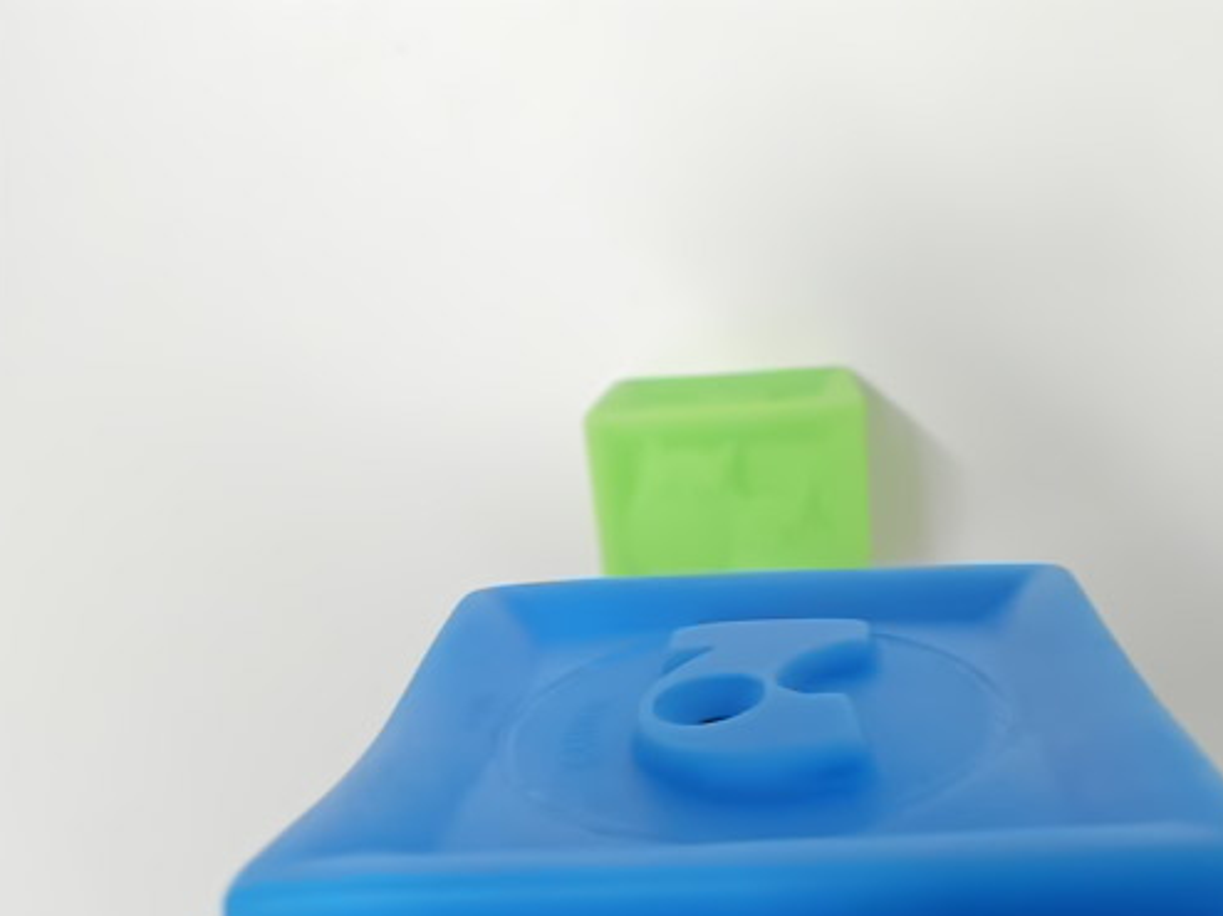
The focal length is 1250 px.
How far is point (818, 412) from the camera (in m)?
0.25
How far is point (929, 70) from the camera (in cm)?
27.3
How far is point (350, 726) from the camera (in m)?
0.31
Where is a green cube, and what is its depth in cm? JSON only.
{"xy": [719, 471], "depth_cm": 24.7}
